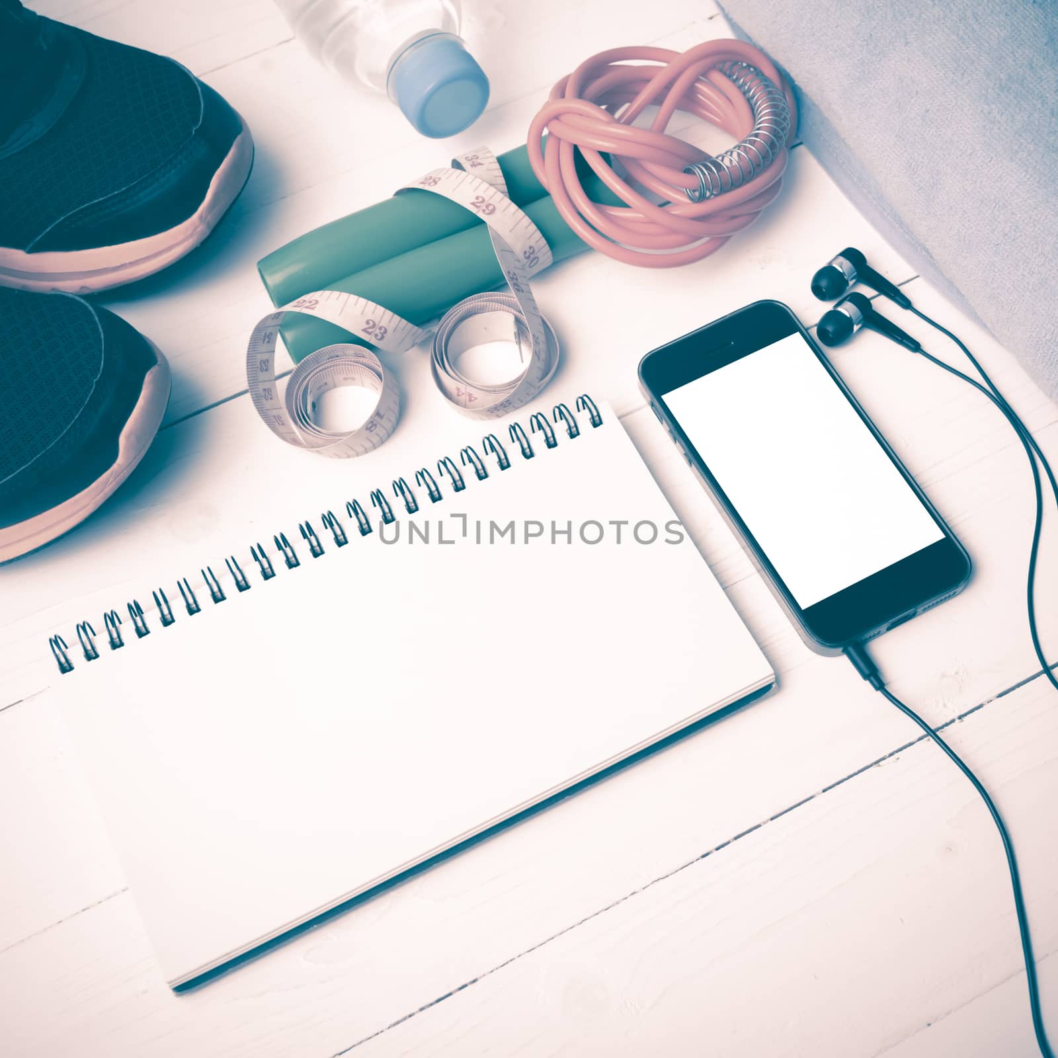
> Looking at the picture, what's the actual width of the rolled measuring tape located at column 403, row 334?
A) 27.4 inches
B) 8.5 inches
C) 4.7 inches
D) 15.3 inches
C
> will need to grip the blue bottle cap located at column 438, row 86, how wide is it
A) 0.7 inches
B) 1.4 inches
B
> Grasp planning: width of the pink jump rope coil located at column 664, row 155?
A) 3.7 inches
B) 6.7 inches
A
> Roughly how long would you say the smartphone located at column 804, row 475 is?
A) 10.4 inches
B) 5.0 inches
B
